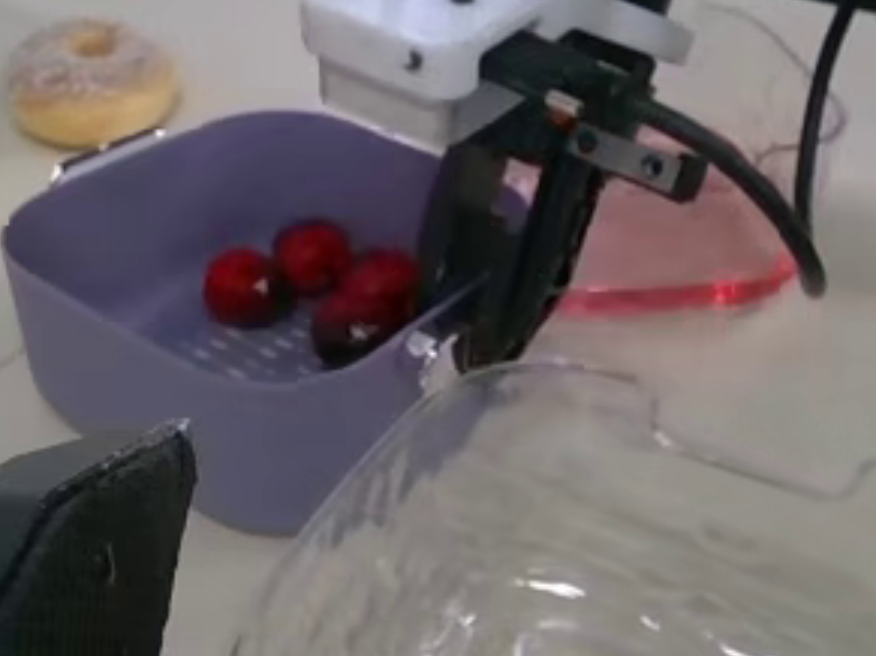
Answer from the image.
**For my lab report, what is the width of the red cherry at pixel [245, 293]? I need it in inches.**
Probably around 1in.

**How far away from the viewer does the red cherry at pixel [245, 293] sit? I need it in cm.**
Its depth is about 43cm.

